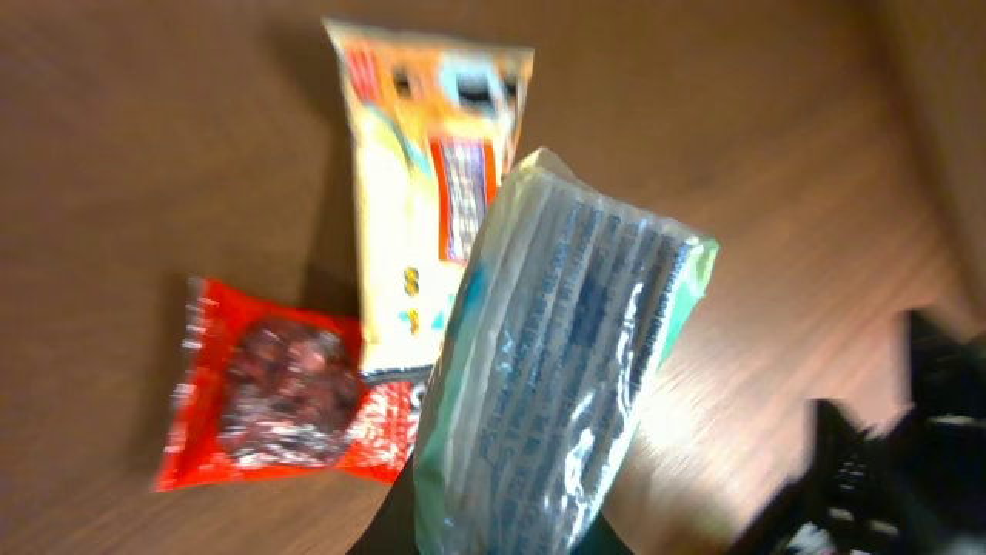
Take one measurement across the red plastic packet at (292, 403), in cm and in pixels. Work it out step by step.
True size ≈ 12.6 cm
Edges: (179, 384), (406, 422)
Apparent size = √((406 − 179)² + (422 − 384)²) = 230 px
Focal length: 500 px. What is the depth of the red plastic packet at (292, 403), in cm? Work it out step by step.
Depth = focal length × true size / apparent size = 500 × 12.6 / 230 = 27.4 cm
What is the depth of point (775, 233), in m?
0.52
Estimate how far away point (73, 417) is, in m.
0.26
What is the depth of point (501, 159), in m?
0.31
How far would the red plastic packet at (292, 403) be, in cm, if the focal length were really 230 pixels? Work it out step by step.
Depth = focal length × true size / apparent size = 230 × 12.6 / 230 = 12.6 cm
